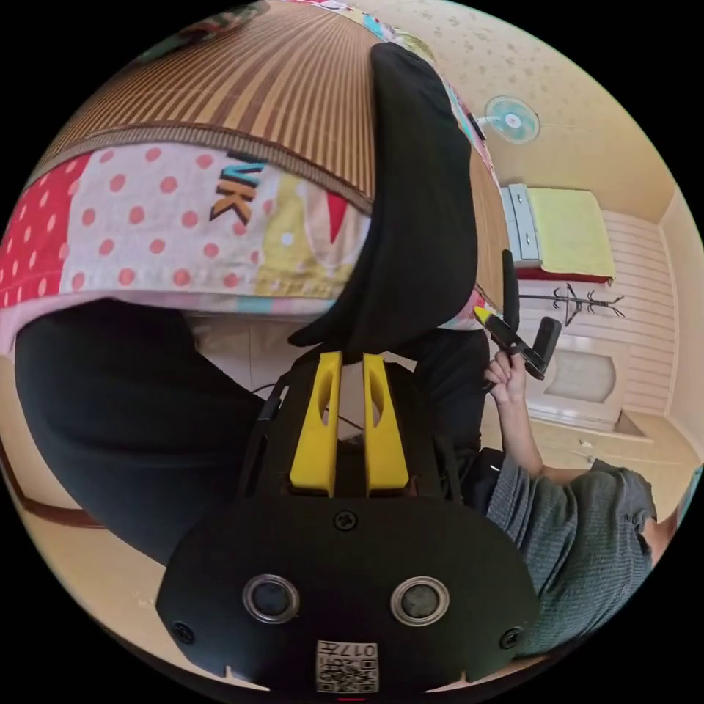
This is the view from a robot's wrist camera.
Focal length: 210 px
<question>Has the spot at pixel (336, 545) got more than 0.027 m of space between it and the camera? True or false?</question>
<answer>true</answer>
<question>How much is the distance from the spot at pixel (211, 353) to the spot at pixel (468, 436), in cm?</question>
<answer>approx. 89.5 cm</answer>
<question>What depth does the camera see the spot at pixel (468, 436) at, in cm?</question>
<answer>approx. 47.3 cm</answer>
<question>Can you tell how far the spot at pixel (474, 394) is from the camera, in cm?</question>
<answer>approx. 51.1 cm</answer>
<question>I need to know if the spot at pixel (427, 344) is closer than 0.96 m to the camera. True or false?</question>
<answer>true</answer>
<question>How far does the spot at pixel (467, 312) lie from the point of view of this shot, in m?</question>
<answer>approx. 0.443 m</answer>
